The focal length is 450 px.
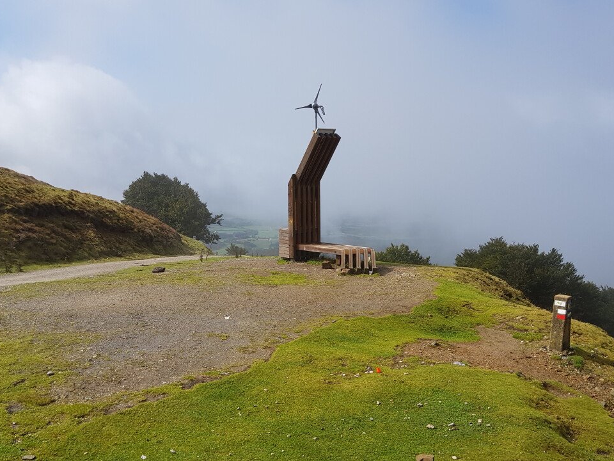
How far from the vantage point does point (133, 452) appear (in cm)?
623

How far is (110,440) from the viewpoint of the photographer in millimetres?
6481

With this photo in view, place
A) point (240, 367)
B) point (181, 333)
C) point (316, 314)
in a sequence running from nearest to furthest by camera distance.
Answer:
1. point (240, 367)
2. point (181, 333)
3. point (316, 314)

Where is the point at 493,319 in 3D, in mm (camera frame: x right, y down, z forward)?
(5682, 2718, 13437)

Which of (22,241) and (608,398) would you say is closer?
(608,398)

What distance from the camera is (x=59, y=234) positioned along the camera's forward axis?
28.6 m

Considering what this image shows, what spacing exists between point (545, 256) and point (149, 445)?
44.9 meters

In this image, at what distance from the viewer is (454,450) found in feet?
20.5

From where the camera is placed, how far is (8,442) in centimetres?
635

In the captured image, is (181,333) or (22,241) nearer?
(181,333)

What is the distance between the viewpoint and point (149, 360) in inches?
375

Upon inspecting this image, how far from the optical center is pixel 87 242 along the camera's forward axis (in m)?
29.6

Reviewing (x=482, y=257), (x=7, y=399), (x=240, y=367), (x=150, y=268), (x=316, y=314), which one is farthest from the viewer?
(x=482, y=257)

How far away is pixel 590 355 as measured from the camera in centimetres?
1046

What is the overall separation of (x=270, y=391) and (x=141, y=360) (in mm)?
3109

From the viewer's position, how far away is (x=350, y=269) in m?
20.3

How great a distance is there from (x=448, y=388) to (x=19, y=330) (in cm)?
1018

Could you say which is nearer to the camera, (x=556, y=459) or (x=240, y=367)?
(x=556, y=459)

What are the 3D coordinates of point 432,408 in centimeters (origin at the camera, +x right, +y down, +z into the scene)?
(208, 295, 741)

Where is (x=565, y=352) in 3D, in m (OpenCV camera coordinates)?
(6.10, 2.88, 10.29)

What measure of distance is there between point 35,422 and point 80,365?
7.62 ft

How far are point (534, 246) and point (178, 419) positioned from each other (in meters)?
44.4

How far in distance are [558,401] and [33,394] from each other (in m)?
9.17
